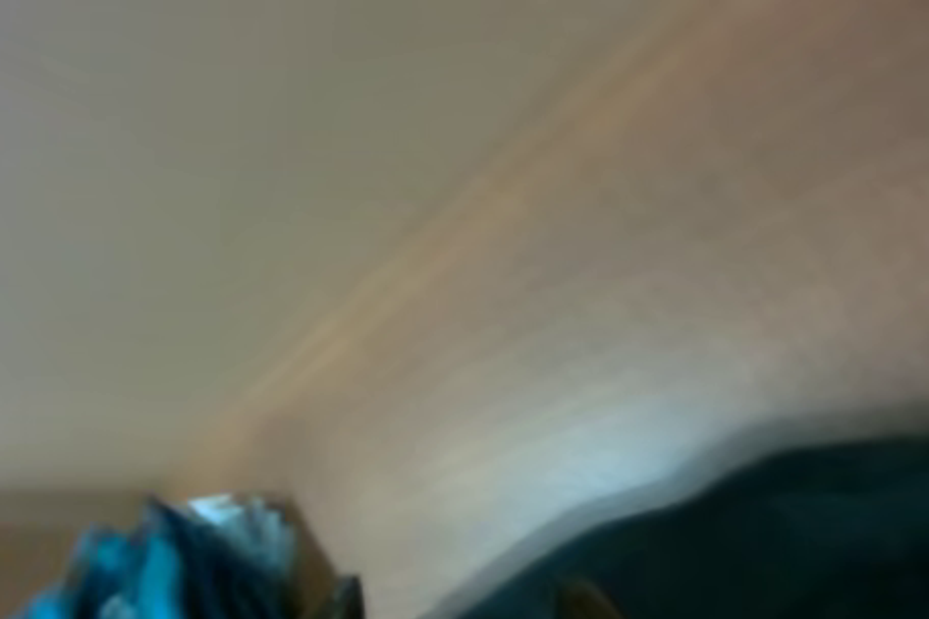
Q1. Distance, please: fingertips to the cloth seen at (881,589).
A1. 15.5 centimeters

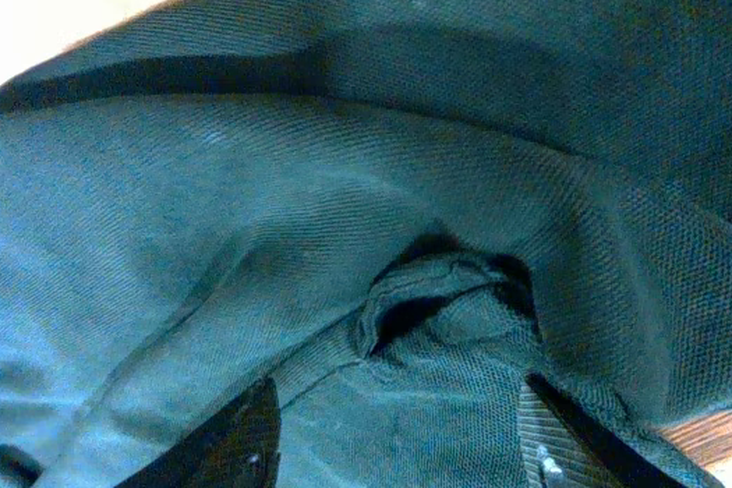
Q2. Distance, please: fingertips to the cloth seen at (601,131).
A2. 6.7 centimeters

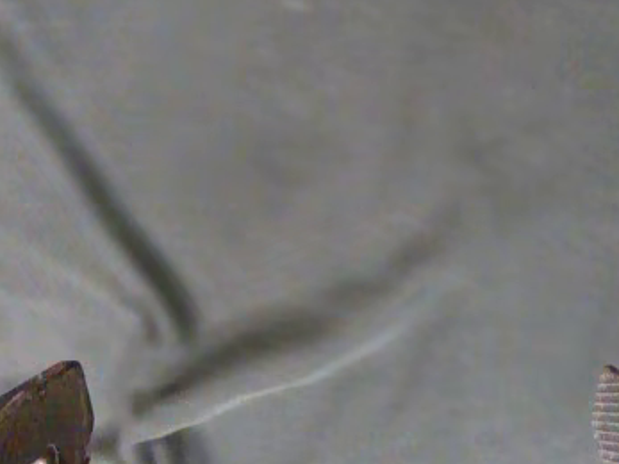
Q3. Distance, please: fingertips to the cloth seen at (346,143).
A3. 13.1 centimeters

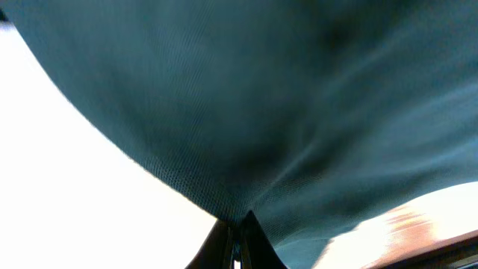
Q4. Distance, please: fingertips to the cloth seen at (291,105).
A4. 7.3 centimeters

